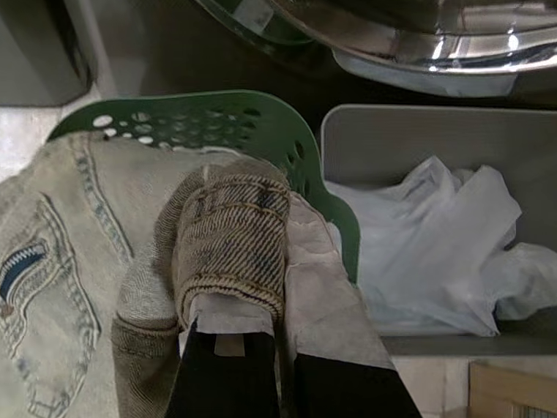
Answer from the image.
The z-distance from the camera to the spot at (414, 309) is 608 mm.
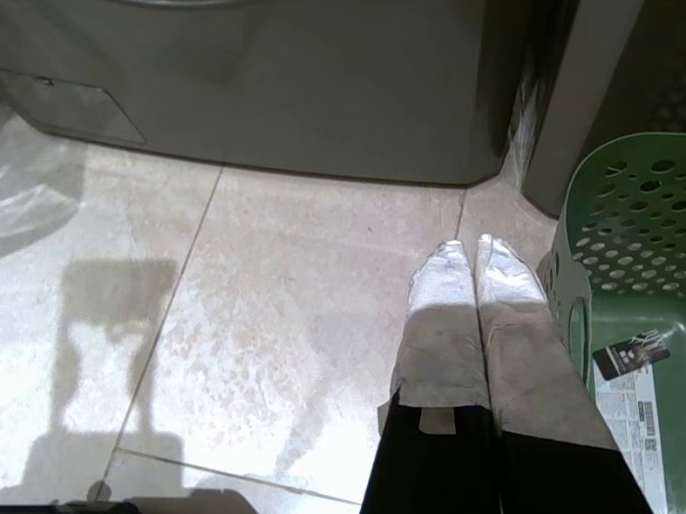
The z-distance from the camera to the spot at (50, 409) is 709 mm.
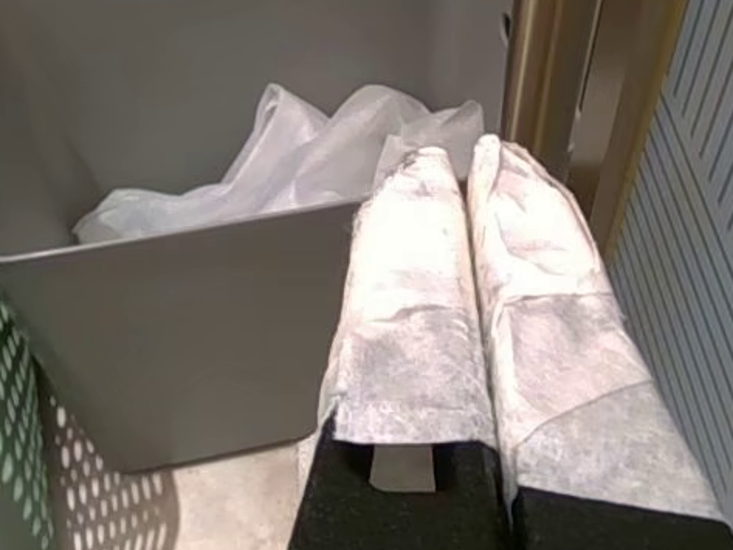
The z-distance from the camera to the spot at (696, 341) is 384 mm.
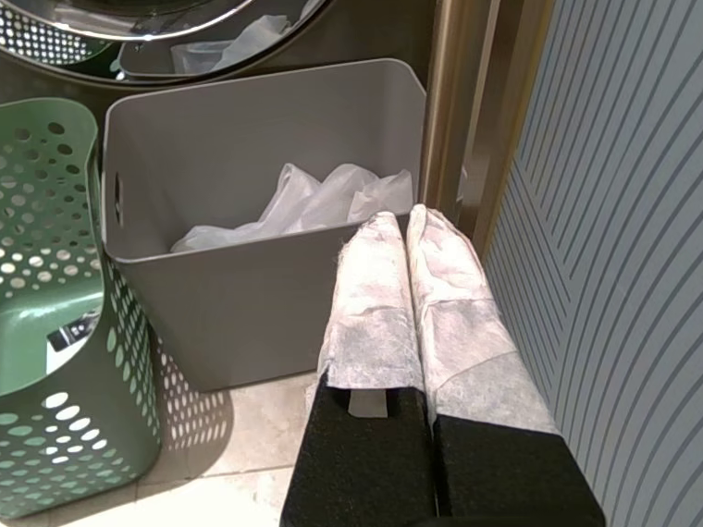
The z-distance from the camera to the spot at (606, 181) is 291 mm.
